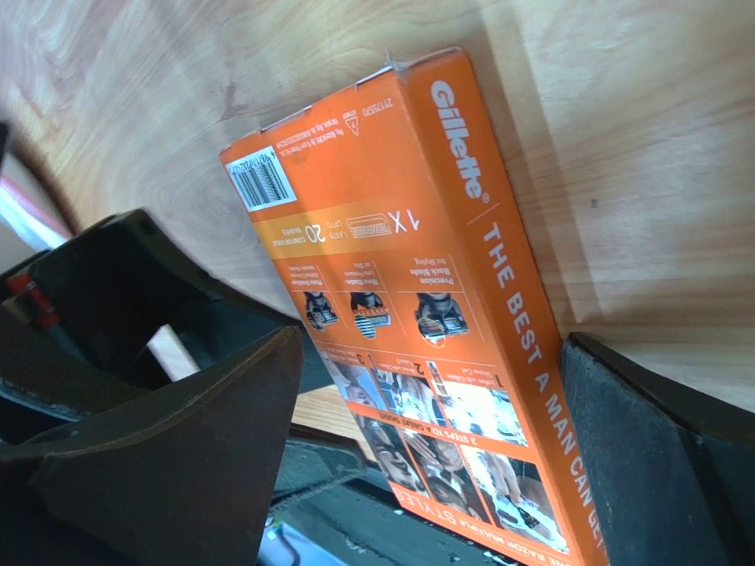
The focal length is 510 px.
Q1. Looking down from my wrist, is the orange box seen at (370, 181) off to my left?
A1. Yep.

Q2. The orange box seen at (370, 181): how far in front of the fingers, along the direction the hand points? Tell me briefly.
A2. The approach-axis offset between the TCP and the orange box seen at (370, 181) is 2.1 centimetres.

